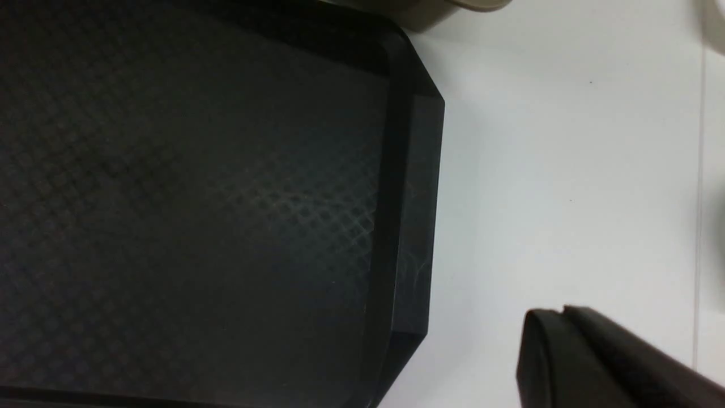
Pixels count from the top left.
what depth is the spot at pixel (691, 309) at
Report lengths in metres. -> Approximately 0.434 metres.
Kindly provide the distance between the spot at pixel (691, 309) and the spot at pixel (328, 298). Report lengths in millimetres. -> 309 millimetres
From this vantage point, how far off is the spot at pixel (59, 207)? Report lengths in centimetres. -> Its depth is about 32.3 centimetres.
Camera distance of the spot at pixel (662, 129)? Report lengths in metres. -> It's about 0.466 metres away.
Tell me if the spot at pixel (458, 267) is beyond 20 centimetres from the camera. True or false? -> True
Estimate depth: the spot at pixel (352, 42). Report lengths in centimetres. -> It's about 40.0 centimetres away.
